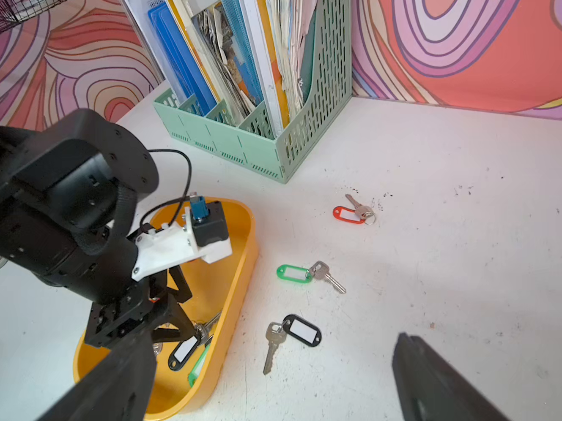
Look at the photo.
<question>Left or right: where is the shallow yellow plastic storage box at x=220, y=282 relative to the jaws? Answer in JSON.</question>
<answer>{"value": "left"}</answer>
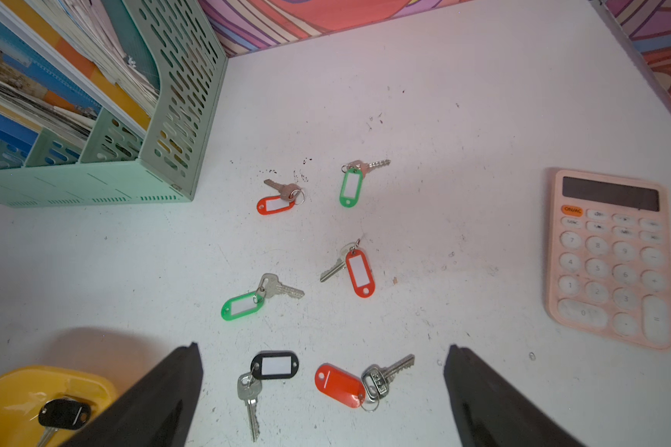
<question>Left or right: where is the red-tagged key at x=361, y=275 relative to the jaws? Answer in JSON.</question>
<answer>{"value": "right"}</answer>
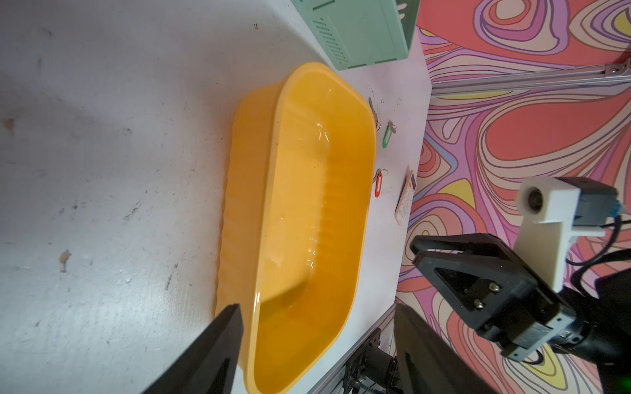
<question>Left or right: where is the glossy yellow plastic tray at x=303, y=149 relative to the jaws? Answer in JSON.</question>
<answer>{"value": "left"}</answer>
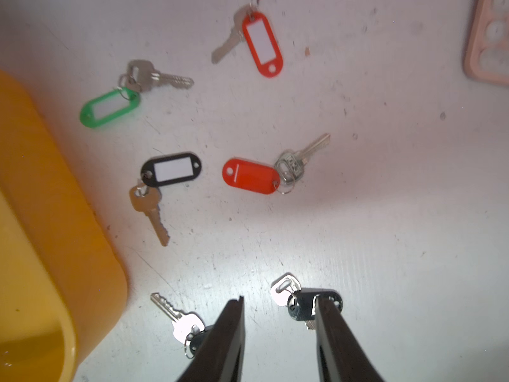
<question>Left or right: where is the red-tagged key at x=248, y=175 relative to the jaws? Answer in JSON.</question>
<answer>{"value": "left"}</answer>
